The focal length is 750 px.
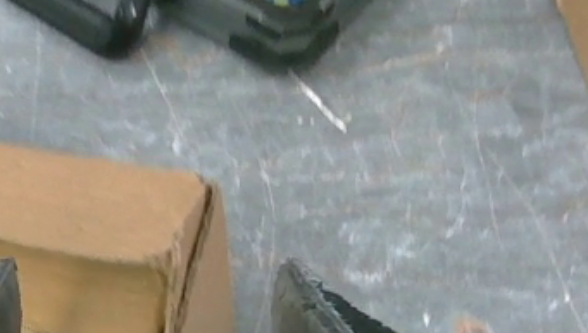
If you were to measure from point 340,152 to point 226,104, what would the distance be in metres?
0.077

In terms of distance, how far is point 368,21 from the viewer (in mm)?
506

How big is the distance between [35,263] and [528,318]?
0.286m

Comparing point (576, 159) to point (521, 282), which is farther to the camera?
point (576, 159)

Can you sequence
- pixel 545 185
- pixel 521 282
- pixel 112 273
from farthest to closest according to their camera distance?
pixel 545 185 → pixel 521 282 → pixel 112 273

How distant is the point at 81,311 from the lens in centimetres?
20.8

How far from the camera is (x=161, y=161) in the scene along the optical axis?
447mm

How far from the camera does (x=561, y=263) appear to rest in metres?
0.427

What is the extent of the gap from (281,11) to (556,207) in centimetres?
18.7

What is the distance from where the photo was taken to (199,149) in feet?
1.483

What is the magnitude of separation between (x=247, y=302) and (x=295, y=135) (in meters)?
0.111

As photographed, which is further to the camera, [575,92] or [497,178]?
[575,92]

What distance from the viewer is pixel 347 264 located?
0.420 meters

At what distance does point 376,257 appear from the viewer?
16.64 inches

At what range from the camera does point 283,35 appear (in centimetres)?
43.2

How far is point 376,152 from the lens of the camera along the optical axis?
17.97 inches

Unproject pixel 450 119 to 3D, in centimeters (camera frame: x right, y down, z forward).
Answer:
(9.0, -2.7, 47.0)

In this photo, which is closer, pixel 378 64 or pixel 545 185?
pixel 545 185

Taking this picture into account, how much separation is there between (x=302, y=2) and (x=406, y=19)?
9.5 centimetres

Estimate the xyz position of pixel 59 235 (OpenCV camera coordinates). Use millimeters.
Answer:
(-62, 18, 189)

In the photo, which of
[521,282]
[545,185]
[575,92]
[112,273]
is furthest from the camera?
[575,92]

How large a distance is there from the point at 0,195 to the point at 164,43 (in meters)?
0.303

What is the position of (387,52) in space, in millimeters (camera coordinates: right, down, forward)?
(56, -72, 494)
